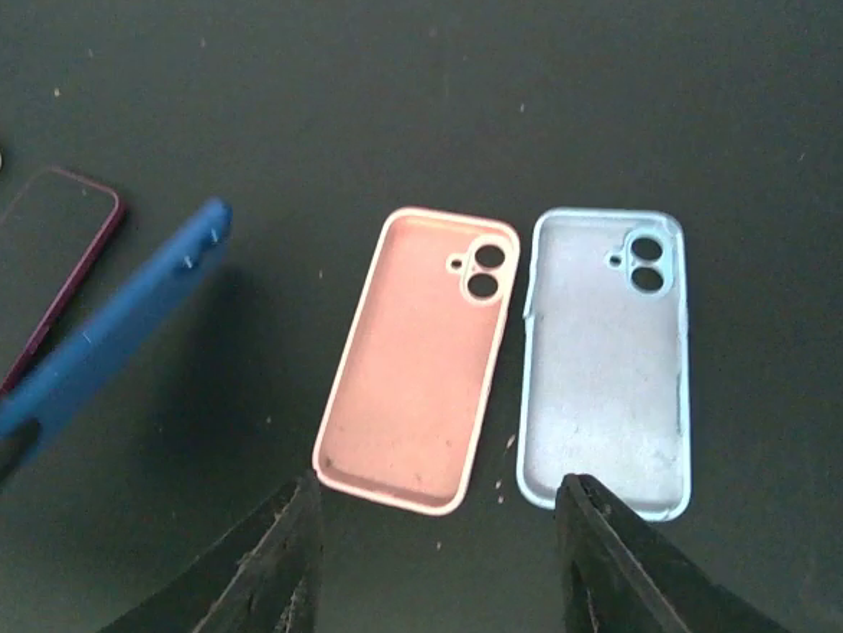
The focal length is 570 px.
Compared with the blue phone at pixel (72, 373), does the magenta phone at pixel (30, 263) need the focus ring turned more toward infinity?
yes
Which side of the image has the blue phone at pixel (72, 373) in it, right or left?
left
If you set aside whichever of the magenta phone at pixel (30, 263) and the blue phone at pixel (72, 373) is farther from the camera, is the magenta phone at pixel (30, 263) what remains?
no
